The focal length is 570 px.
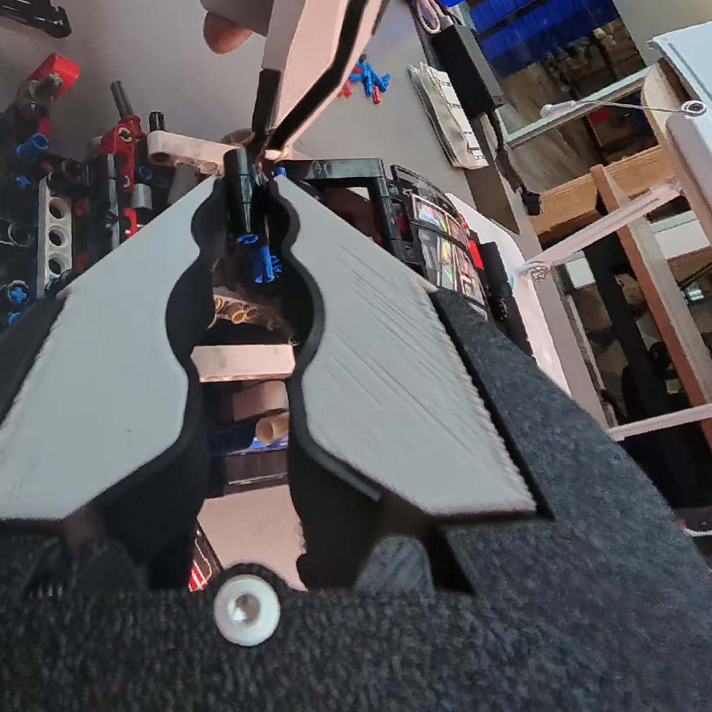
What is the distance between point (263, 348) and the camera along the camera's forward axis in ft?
0.520

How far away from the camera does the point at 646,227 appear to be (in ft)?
6.888

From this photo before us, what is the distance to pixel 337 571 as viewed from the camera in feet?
0.634

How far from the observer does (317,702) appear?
53mm

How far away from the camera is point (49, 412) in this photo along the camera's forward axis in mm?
72

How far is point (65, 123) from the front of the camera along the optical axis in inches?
6.54

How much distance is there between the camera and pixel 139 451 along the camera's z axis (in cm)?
7.0

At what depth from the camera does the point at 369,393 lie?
82 mm

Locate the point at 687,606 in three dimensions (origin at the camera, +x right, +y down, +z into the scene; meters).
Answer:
(0.030, 0.022, 0.069)

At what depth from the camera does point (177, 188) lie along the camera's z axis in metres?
0.152
